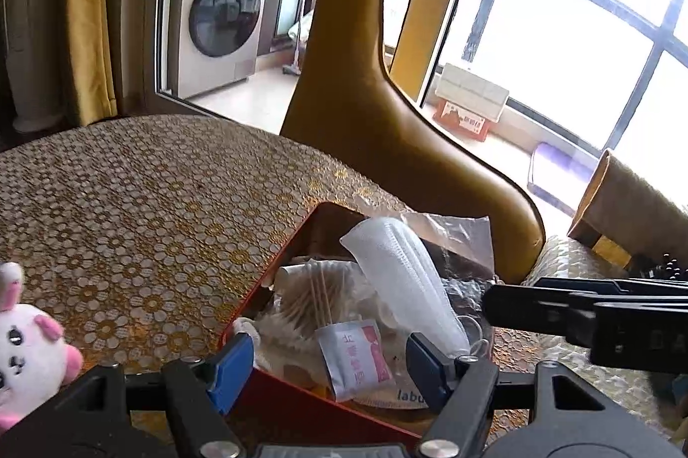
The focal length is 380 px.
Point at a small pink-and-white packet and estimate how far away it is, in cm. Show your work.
Pixel: (356, 361)
Edge pixels: (343, 322), (365, 391)
Size in pixels = √((365 - 343)² + (391 - 322)²) = 72 px
Physical size ≈ 4.7 cm
Distance from the camera = focal length · physical size / size in pixels = 380 · 4.7 / 72 = 24.8 cm
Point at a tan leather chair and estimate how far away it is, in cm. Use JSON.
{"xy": [384, 127], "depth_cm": 70.3}
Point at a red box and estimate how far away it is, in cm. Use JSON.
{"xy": [283, 410], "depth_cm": 23.6}
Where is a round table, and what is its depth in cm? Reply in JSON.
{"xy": [135, 218], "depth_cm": 36.8}
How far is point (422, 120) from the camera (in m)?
0.726
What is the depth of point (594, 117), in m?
1.827
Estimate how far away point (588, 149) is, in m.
1.942
